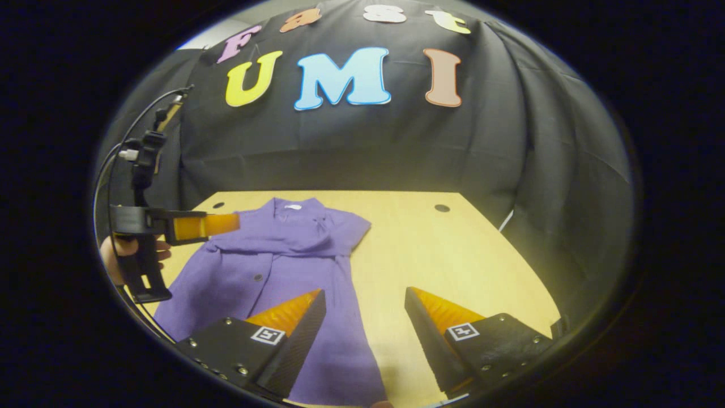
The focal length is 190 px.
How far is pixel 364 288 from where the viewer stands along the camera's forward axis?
279mm

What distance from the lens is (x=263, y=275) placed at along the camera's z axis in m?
0.27

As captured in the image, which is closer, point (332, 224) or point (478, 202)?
point (332, 224)

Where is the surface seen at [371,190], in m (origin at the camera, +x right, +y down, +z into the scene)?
(0.028, -0.084, 0.707)

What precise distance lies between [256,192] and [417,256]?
697 millimetres

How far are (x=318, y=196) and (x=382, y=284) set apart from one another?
0.47 meters

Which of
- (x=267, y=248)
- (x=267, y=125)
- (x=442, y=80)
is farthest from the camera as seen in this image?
(x=267, y=125)

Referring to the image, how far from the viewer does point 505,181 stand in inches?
24.09

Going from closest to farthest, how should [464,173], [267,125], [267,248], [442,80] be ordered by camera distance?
[267,248], [442,80], [267,125], [464,173]

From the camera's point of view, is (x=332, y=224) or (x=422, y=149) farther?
(x=422, y=149)

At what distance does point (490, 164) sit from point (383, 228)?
0.56 metres

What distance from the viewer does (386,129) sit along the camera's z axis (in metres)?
0.57

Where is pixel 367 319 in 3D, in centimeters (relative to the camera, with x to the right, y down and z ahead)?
(0.5, 18.5, 22.1)

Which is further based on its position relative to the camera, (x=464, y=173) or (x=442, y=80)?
(x=464, y=173)

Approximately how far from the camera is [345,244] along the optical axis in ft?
1.12

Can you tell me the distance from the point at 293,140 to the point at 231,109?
0.40 m

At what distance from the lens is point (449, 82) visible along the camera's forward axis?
1.492 ft

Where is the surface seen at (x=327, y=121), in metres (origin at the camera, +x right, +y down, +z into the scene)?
(-0.131, -0.350, 0.562)

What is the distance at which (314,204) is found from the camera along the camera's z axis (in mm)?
567

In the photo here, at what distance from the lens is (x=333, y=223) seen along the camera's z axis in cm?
48.7

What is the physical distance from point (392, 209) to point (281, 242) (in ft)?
1.09

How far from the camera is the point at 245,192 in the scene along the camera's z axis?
699mm

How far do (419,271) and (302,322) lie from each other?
269 millimetres
